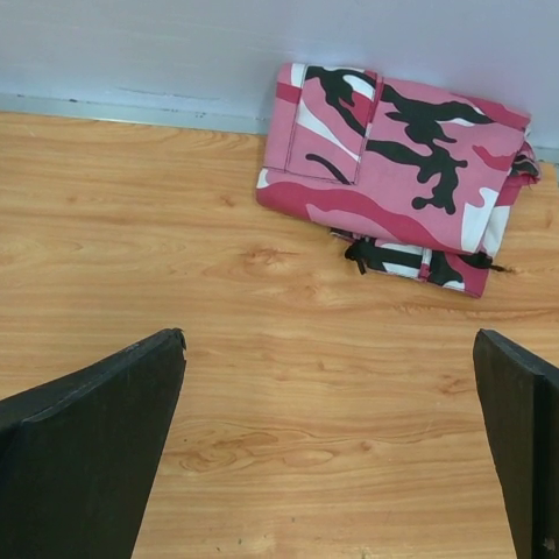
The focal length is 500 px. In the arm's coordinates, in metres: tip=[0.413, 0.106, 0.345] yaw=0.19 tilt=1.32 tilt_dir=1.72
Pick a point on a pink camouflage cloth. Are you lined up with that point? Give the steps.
Pink camouflage cloth: pixel (401, 163)
Going straight down, the gripper lands at: (272, 458)
Offset right in the image ≈ 0.101 m
Offset up in the image ≈ 0.266 m
Image right, in the arm's axes = (cos(yaw), sin(yaw)) = (cos(0.19), sin(0.19)) = (0.982, 0.189)
Image up, in the arm's axes = (-sin(yaw), cos(yaw)) = (-0.189, 0.982)
Move = offset right · image right + offset up · image up = 0.101 · (0.982, 0.189) + 0.266 · (-0.189, 0.982) = (0.049, 0.280) m
Goal = tip + move = (0.413, 0.106) + (0.049, 0.280) = (0.462, 0.386) m
Distance to move = √(0.049² + 0.280²) = 0.284 m
Lined up (within 0.02 m)? 0.284 ≥ 0.02, so no
